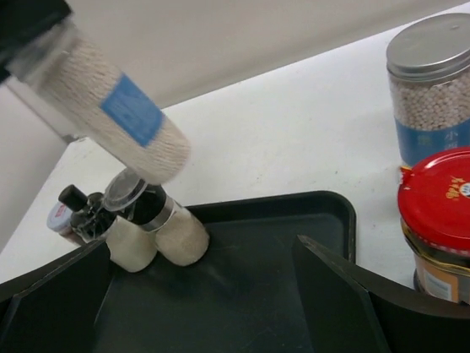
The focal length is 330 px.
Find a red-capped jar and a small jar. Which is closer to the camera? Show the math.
Red-capped jar: pixel (439, 191), depth ≈ 17.5 cm
Small jar: pixel (181, 237), depth ≈ 38.7 cm
Compare the depths: 17.5 < 38.7
Closer to the camera: red-capped jar
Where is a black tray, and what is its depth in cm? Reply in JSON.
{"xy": [212, 330], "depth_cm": 34.6}
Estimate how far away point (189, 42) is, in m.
0.620
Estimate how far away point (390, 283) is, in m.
0.090
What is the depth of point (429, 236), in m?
0.167
